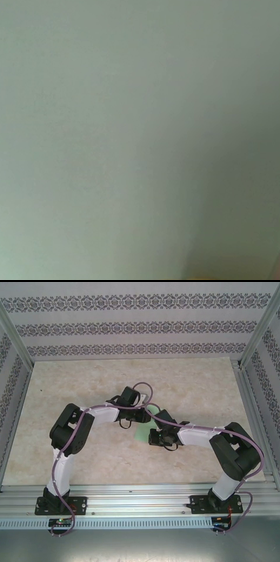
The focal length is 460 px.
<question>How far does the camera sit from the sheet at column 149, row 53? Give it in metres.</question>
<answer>0.088</answer>
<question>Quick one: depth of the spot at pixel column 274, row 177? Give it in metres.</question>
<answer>0.080</answer>
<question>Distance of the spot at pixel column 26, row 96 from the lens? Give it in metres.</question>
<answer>0.103</answer>
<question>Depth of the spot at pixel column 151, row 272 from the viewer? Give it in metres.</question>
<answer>0.096</answer>
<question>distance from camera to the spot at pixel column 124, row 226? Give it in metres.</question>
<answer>0.097</answer>
